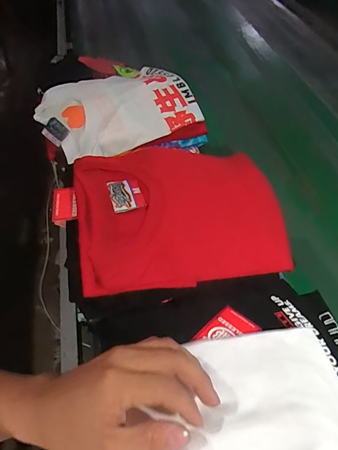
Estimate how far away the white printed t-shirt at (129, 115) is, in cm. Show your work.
Endpoints: (44, 129), (195, 99)
True size ≈ 30.5 cm
Apparent size = √((195 - 44)² + (129 - 99)²) = 154 px
Focal length ≈ 320 px
Depth = focal length · true size / apparent size = 320 · 30.5 / 154 = 63.4 cm
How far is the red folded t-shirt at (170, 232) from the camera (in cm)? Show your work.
Endpoints: (77, 225), (285, 225)
True size ≈ 28.2 cm
Apparent size = 285 - 77 = 208 px
Depth = focal length · true size / apparent size = 320 · 28.2 / 208 = 43.4 cm
